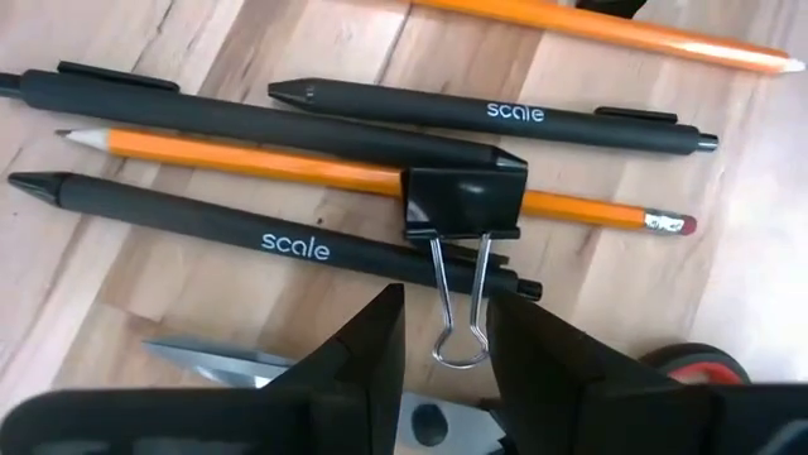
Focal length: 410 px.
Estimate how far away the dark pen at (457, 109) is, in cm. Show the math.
True size ~ 14.6 cm
Endpoints: (268, 89), (717, 138)
Size in pixels = sqrt((717 - 268)**2 + (138 - 89)**2) = 452 px
Depth = focal length * true size / size in pixels = 410 * 14.6 / 452 = 13.2 cm
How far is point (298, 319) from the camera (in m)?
0.116
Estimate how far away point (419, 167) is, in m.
0.118
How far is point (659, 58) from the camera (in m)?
0.141
